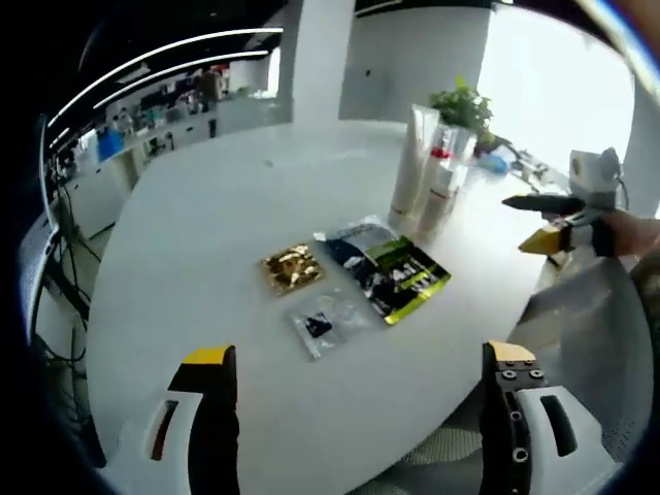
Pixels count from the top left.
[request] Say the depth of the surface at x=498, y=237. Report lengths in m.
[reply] about 0.361 meters
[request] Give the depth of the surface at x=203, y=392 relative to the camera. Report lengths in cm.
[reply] about 5.7 centimeters
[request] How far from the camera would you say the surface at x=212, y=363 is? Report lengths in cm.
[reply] about 7.6 centimeters
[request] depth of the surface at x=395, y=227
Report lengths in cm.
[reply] about 32.7 centimeters
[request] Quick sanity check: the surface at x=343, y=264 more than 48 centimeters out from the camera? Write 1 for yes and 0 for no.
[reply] 0
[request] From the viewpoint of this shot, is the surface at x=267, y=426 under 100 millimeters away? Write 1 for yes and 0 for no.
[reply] 0
